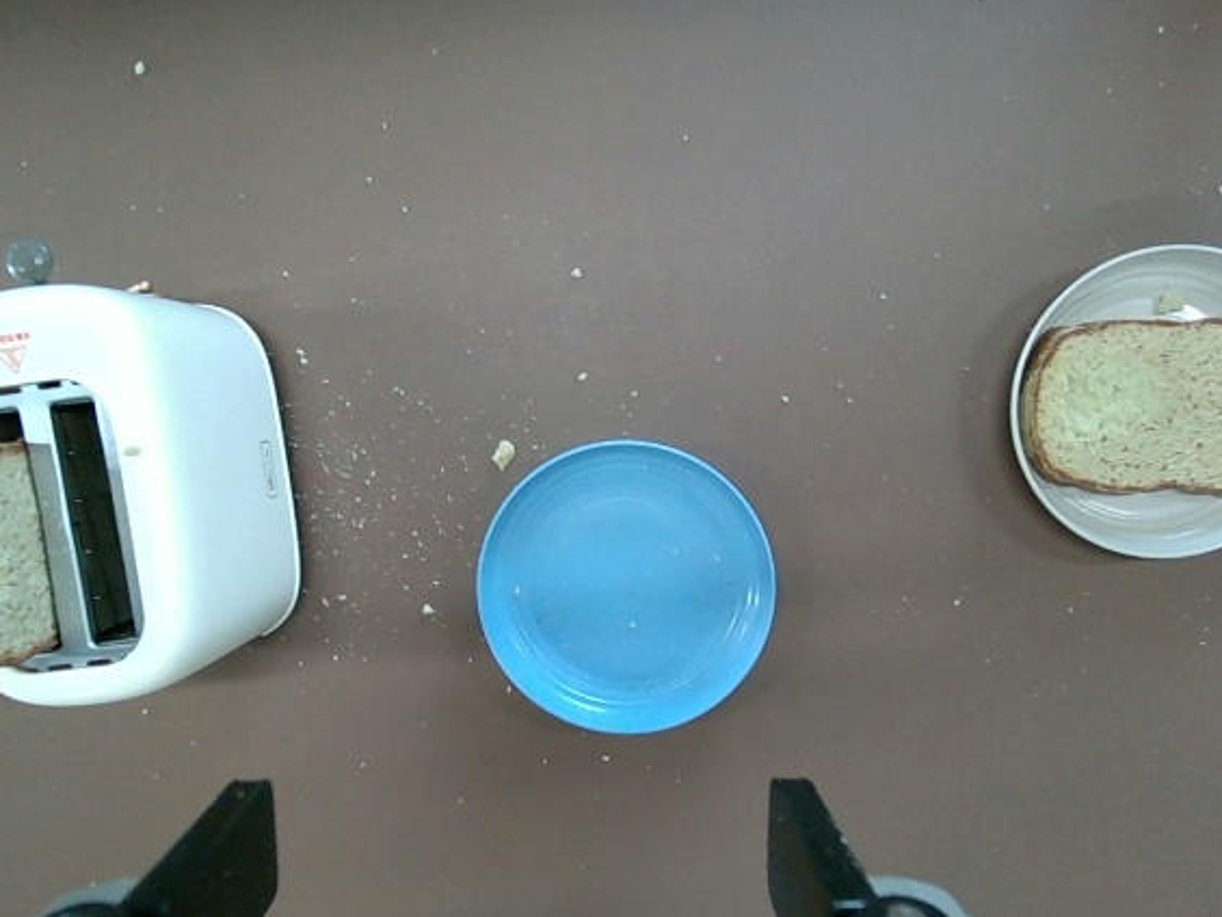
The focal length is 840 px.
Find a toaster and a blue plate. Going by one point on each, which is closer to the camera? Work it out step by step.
Toaster: pixel (141, 396), depth ≈ 42.4 cm
Blue plate: pixel (626, 591), depth ≈ 57.3 cm
Depths: 42.4 < 57.3
Answer: toaster
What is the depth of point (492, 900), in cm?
60.5
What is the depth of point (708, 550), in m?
0.563
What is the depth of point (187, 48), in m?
0.561
